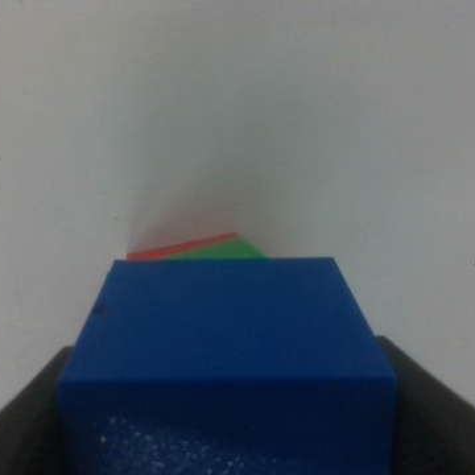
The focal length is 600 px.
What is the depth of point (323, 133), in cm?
25.5
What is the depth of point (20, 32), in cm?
23.4
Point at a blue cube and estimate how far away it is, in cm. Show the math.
Position in the image: (228, 378)
Endpoints: (65, 366), (389, 366)
Apparent span = 389 − 65 = 324 px
Real span ≈ 5.7 cm
Distance = focal length × real span ÷ apparent span = 600 × 5.7 ÷ 324 = 10.6 cm
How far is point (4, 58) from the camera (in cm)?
23.4
